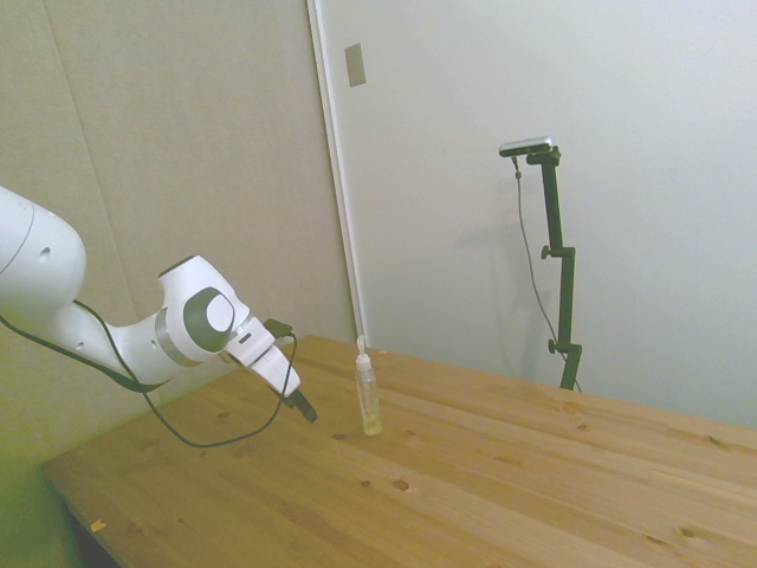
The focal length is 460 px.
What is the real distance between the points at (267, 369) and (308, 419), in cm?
15.2
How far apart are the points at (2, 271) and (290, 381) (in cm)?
40.2
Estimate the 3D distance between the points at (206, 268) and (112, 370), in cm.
19.2
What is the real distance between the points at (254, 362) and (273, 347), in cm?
3.7
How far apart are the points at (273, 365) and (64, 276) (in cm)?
32.1
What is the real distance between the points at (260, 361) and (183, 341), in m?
0.131
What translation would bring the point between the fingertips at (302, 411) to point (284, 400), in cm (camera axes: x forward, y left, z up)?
2.1, 3.7, 1.4
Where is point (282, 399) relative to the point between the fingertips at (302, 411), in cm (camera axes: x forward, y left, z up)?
1.8, 4.1, 1.7
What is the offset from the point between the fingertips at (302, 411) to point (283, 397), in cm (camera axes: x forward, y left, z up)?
1.9, 3.9, 2.2
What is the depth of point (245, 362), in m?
0.707
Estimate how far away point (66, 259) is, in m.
0.479
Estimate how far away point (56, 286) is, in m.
0.475
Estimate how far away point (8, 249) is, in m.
0.433
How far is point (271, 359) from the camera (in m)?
0.723
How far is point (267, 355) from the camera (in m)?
0.725
